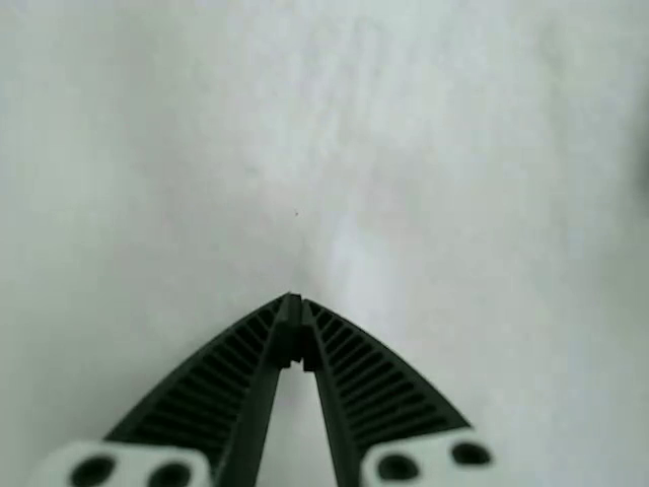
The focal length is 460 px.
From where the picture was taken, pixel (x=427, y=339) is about 137 millimeters away.
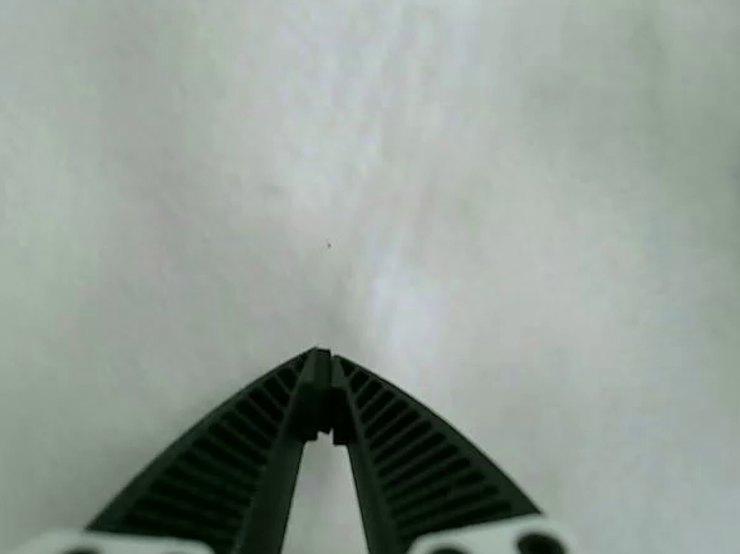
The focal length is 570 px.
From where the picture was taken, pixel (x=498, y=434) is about 137 millimeters away.
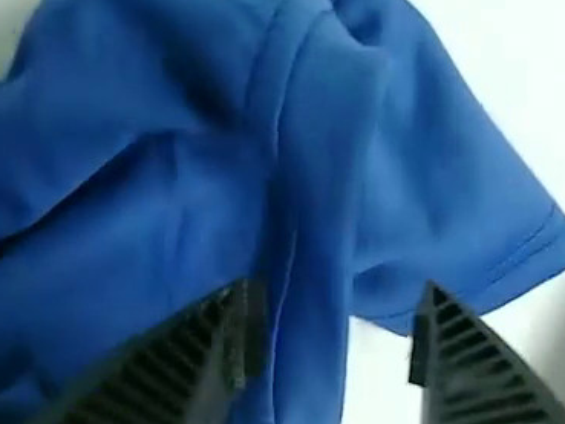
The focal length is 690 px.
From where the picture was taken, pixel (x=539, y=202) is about 178 millimeters away.
